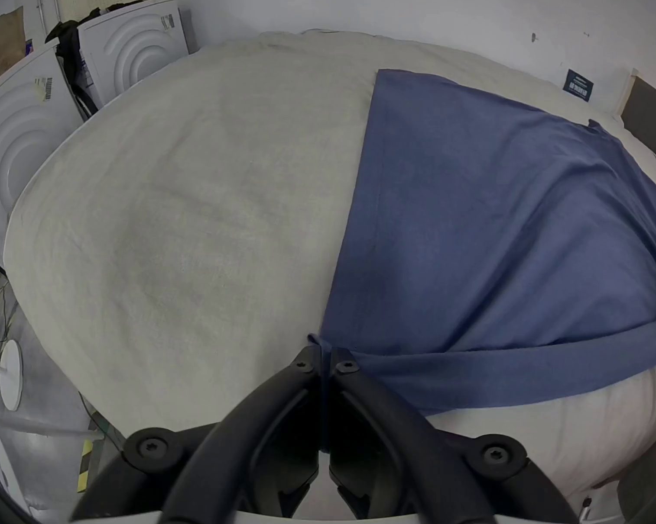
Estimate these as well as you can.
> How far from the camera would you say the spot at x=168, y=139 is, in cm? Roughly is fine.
Somewhere near 24 centimeters.
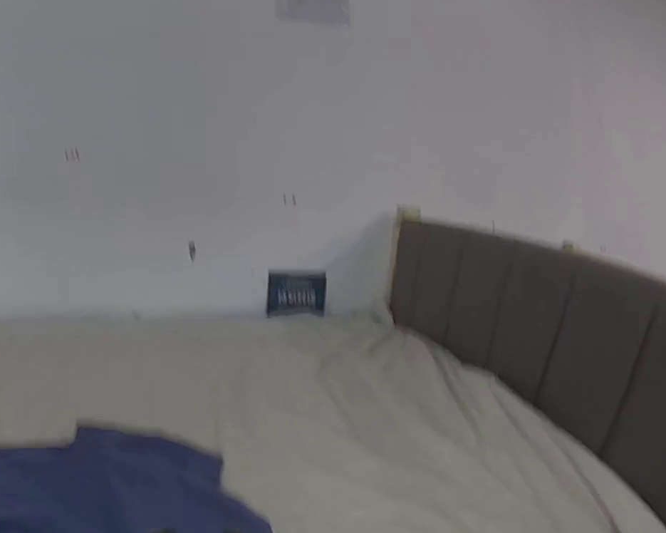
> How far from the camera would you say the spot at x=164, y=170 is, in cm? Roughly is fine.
Somewhere near 103 centimeters.
